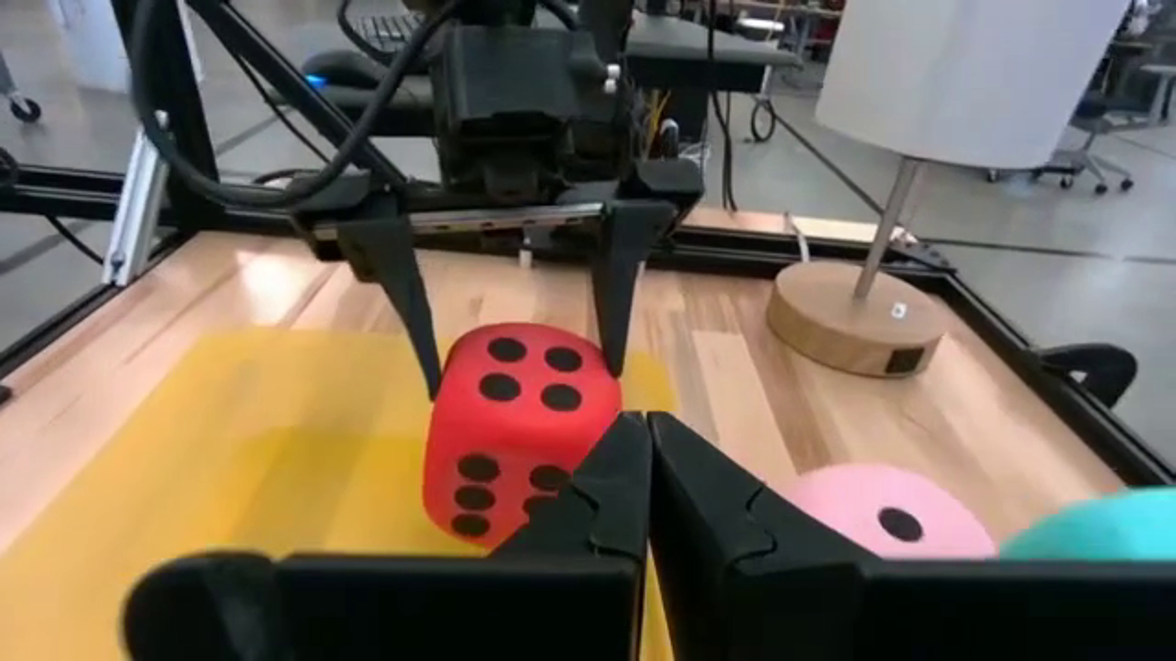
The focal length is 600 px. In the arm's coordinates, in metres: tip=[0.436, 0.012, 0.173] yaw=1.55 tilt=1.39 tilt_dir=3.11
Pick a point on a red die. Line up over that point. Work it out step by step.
Red die: pixel (528, 397)
Where the gripper would land: below the picture
Offset right in the picture ≈ -0.029 m
Offset up in the picture ≈ 0.108 m
Picture right, in the arm's axes = (cos(yaw), sin(yaw)) = (cos(1.55), sin(1.55)) = (0.021, 1.000)
Picture up, in the arm's axes = (-sin(yaw), cos(yaw)) = (-1.000, 0.021)
Move = offset right × picture right + offset up × picture up = -0.029 × (0.021, 1.000) + 0.108 × (-1.000, 0.021) = (-0.109, -0.027) m
New position = tip + move = (0.436, 0.012) + (-0.109, -0.027) = (0.327, -0.015) m
Length of the move = √((-0.109)² + (-0.027)²) = 0.112 m
Lined up before the move (within 0.02 m)? 0.112 ≥ 0.02, so no
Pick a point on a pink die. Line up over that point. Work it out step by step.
Pink die: pixel (879, 504)
Where the gripper would land: below the picture
Offset right in the picture ≈ 0.118 m
Offset up in the picture ≈ 0.089 m
Picture right, in the arm's axes = (cos(yaw), sin(yaw)) = (cos(1.55), sin(1.55)) = (0.021, 1.000)
Picture up, in the arm's axes = (-sin(yaw), cos(yaw)) = (-1.000, 0.021)
Move = offset right × picture right + offset up × picture up = 0.118 × (0.021, 1.000) + 0.089 × (-1.000, 0.021) = (-0.087, 0.120) m
New position = tip + move = (0.436, 0.012) + (-0.087, 0.120) = (0.349, 0.132) m
Length of the move = √((-0.087)² + 0.120²) = 0.148 m
Lined up before the move (within 0.02 m)? 0.148 ≥ 0.02, so no
